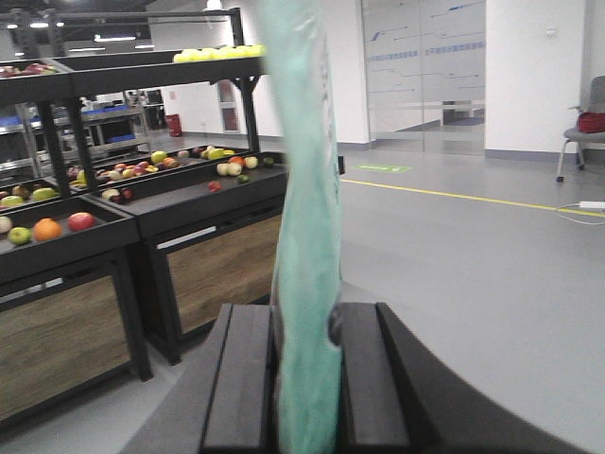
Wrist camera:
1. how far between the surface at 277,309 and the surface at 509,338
~2.10 meters
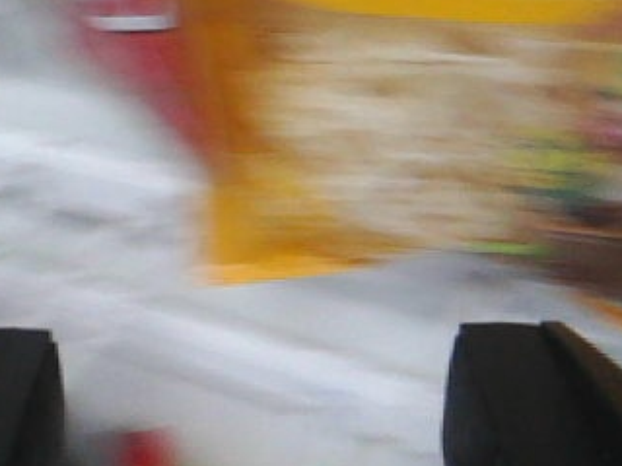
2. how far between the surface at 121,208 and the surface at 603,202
~0.23 meters
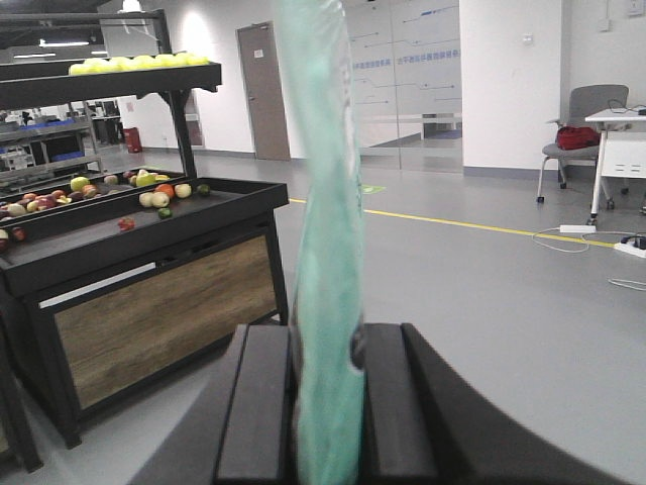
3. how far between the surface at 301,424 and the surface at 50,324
~1.90 meters
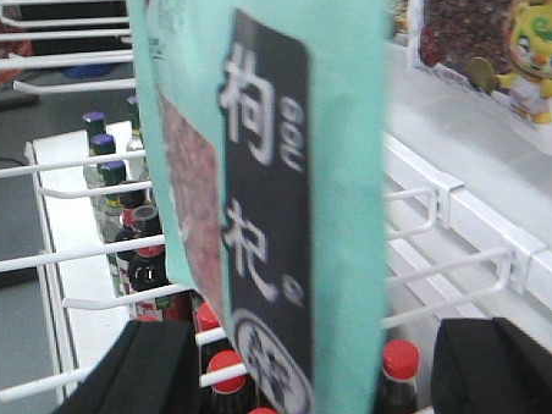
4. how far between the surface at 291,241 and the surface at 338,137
~0.03 meters
